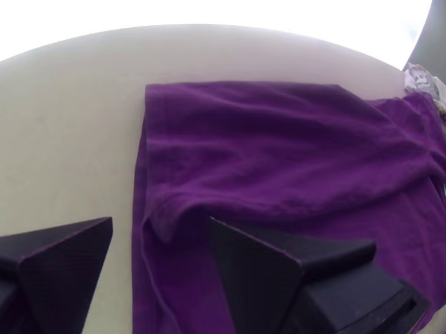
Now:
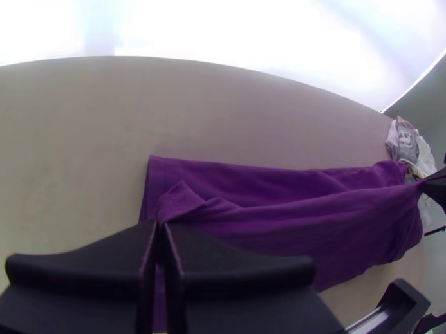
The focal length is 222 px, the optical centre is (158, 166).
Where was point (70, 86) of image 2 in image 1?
[71, 56]
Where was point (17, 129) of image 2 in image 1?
[18, 96]
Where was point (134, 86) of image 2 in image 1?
[132, 46]
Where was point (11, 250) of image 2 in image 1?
out of view
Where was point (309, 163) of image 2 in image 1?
hidden
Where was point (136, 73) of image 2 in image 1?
[133, 38]
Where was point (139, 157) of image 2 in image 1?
[138, 94]
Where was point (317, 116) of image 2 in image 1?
[327, 59]
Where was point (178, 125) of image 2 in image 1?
[179, 67]
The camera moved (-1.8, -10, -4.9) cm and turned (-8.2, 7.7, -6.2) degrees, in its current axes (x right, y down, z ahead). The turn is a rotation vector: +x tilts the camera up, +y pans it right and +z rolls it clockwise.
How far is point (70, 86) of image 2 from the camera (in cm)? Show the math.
In image 1: (71, 56)
Lens distortion: too large to triangulate
Depth by eye ≈ 28.5 cm
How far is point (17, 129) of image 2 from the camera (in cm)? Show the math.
In image 1: (18, 96)
Lens distortion: too large to triangulate
Depth by eye ≈ 25.2 cm
